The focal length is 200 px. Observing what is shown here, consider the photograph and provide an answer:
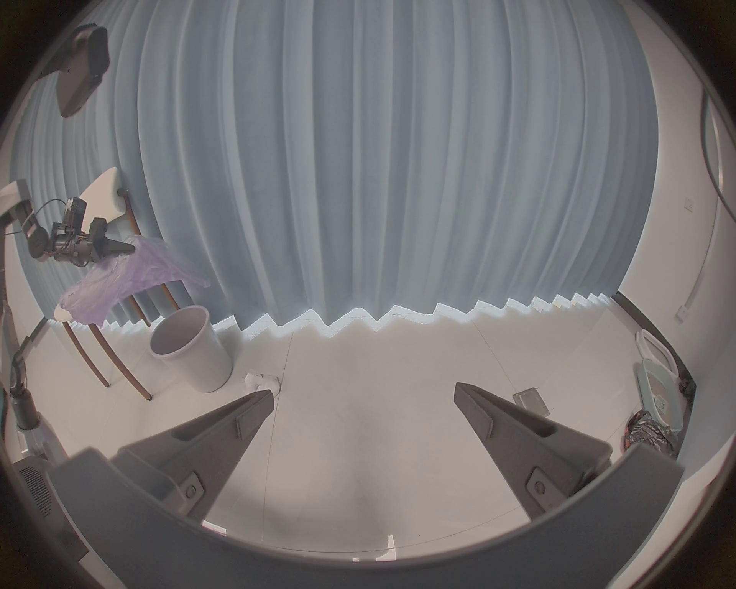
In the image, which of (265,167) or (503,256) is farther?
(503,256)

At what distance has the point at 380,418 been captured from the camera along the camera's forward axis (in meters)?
0.505

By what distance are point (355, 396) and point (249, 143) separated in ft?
2.561

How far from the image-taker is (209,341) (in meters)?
0.488

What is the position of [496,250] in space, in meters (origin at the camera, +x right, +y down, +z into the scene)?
(0.488, -0.167, 0.658)

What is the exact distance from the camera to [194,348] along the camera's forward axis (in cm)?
42.9

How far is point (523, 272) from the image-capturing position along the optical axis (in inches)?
28.18

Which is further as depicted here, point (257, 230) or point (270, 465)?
point (257, 230)

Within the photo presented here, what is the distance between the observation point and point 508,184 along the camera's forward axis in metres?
0.509

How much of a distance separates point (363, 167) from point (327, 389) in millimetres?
661

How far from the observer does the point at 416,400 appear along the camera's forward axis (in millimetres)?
544

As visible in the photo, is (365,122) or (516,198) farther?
(516,198)

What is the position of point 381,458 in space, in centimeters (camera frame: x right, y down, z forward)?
(3.9, 41.2, 41.7)

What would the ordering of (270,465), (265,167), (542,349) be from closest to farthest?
1. (270,465)
2. (265,167)
3. (542,349)

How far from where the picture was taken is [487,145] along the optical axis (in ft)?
1.454

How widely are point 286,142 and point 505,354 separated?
1012mm

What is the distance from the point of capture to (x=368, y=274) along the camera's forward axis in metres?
0.717

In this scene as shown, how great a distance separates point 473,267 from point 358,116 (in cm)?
63.1

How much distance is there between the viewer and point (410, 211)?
1.912 feet

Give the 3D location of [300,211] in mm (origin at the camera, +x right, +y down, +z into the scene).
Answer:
(-201, -255, 562)

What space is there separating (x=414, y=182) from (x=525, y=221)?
1.479 ft

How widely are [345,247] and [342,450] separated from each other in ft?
1.962

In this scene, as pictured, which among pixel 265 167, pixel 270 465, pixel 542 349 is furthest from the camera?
pixel 542 349
